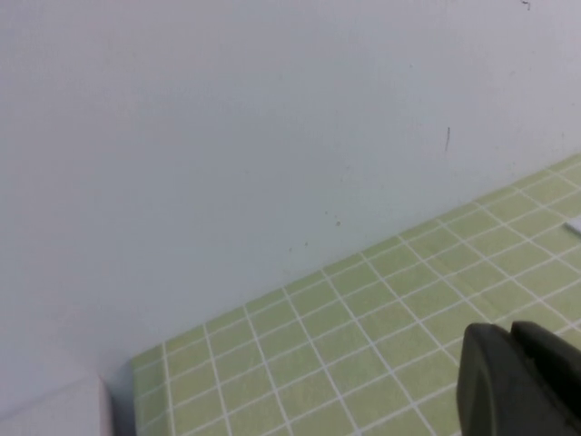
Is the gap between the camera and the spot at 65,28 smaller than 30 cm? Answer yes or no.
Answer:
no
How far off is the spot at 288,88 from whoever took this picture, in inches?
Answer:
21 in or so.
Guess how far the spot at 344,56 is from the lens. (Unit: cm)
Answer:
54 cm from the camera.
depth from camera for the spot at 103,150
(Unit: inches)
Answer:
Estimated at 20 in.
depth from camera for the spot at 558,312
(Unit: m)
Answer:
Depth: 0.48 m.
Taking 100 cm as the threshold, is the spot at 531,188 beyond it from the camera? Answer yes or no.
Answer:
no
